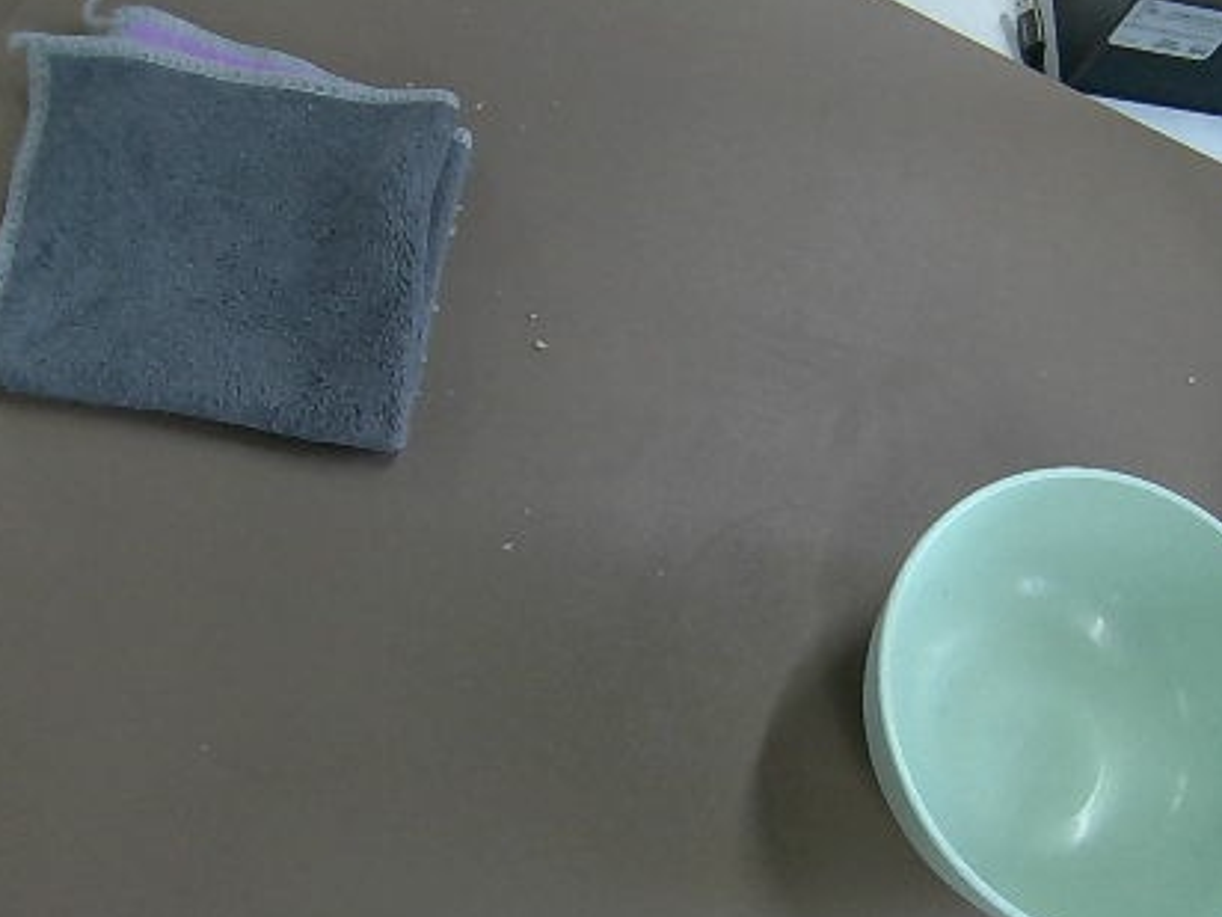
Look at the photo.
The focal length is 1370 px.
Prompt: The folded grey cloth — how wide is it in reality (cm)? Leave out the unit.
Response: 12.7

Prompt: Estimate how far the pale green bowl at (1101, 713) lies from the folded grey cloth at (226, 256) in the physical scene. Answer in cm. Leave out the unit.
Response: 29.4

